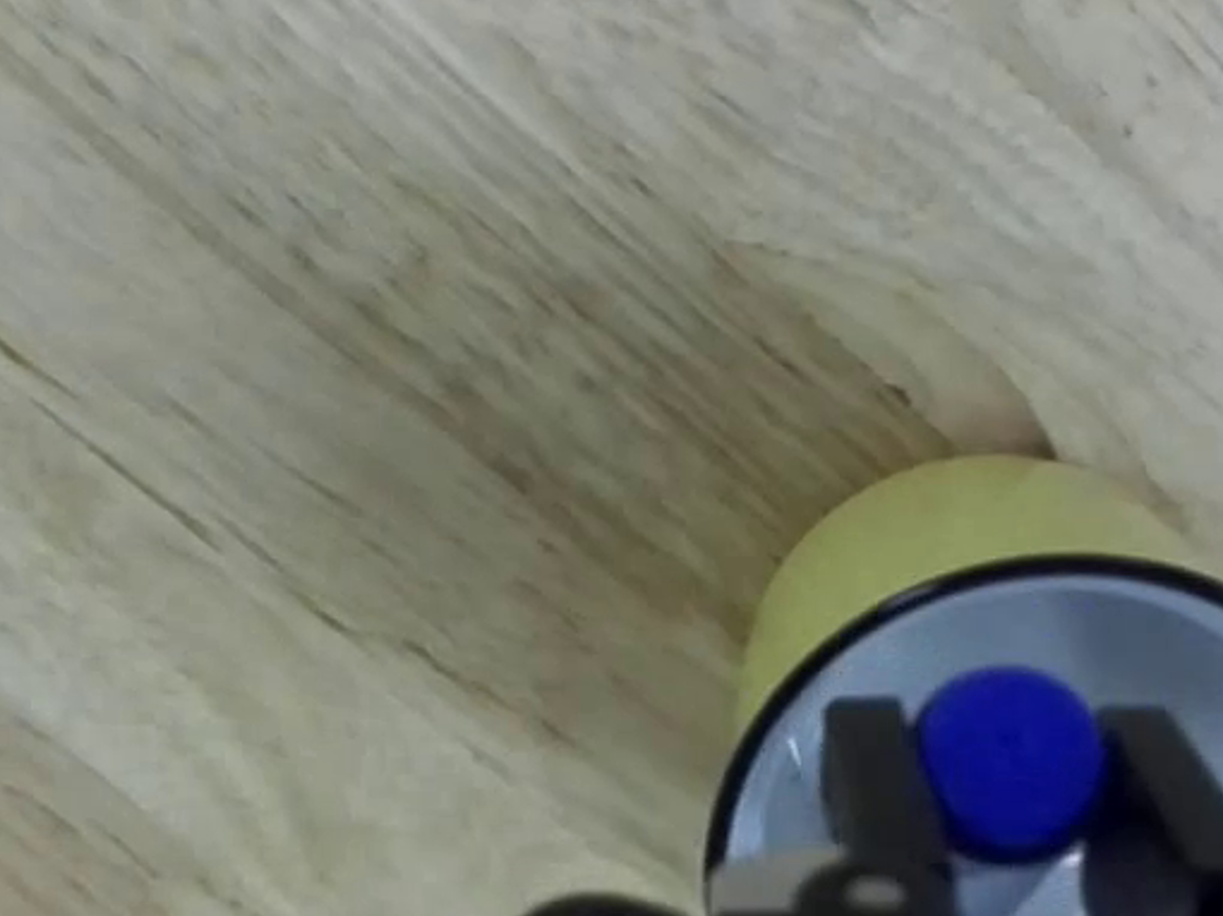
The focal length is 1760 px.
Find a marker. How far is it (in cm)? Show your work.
Position in the image: (1010, 761)
Endpoints: (980, 670), (1052, 854)
Span in pixels = sqrt((1052 - 980)^2 + (854 - 670)^2) = 198 px
Real span: about 1.8 cm
Depth = focal length * real span / span in pixels = 1760 * 1.8 / 198 = 16.0 cm
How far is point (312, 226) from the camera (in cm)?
29.8
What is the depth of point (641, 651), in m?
0.321
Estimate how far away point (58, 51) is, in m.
0.290
